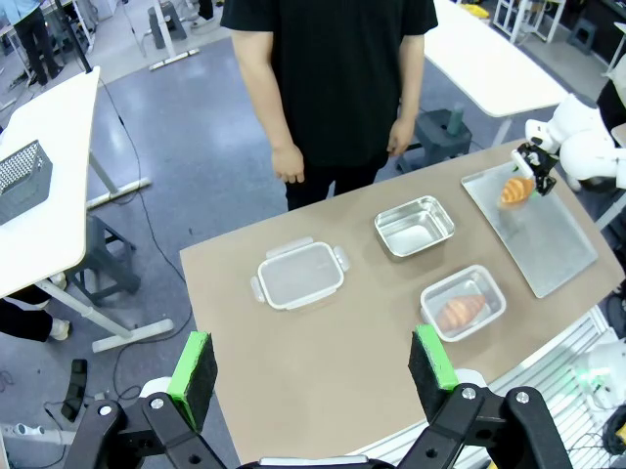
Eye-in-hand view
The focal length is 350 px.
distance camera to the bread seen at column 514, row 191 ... 90.2 centimetres
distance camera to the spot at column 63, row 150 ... 111.0 centimetres
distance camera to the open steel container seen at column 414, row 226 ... 90.1 centimetres
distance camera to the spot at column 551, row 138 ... 69.7 centimetres
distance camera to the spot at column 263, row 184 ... 209.5 centimetres
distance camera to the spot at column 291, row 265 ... 84.7 centimetres
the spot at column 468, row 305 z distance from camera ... 77.6 centimetres
